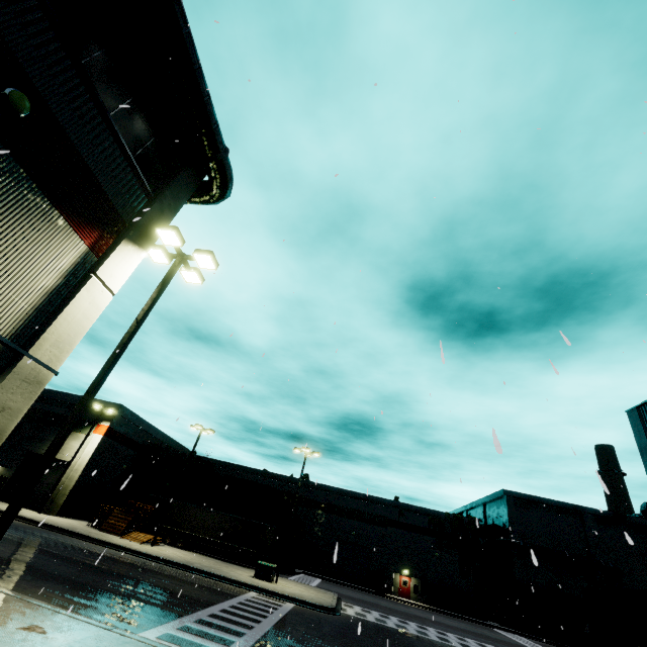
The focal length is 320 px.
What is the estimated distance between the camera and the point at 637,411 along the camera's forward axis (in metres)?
21.4

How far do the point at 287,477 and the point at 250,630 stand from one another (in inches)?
1583

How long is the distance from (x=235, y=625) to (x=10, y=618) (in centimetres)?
806

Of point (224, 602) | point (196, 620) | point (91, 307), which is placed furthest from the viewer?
point (224, 602)

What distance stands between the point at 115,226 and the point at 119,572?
1723 cm

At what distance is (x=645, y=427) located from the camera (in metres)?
20.7

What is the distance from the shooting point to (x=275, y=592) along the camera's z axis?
67.9ft

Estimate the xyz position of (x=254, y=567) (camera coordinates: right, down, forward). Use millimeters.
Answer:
(-7392, 26060, 34531)

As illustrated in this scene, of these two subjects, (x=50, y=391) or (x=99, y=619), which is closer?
(x=99, y=619)

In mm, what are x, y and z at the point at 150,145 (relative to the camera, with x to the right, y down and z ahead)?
(-5518, -5679, 10297)

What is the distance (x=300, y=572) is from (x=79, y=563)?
32566mm

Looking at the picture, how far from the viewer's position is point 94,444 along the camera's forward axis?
109ft

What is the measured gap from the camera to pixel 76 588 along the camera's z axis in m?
11.9

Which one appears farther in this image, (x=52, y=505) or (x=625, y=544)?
(x=625, y=544)

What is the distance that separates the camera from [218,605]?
1504cm

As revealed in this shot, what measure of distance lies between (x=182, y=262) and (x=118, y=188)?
2.70m

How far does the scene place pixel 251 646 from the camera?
10789 mm

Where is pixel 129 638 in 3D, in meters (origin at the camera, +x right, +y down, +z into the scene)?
(-4.88, 7.94, 8.16)

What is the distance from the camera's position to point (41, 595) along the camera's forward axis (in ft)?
33.8

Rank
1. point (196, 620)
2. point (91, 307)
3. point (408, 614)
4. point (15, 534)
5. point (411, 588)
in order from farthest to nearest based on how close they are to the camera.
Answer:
point (411, 588), point (408, 614), point (15, 534), point (196, 620), point (91, 307)

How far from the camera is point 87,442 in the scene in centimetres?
3366

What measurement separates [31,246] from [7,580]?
38.4 ft

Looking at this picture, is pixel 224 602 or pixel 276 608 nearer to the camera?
pixel 224 602
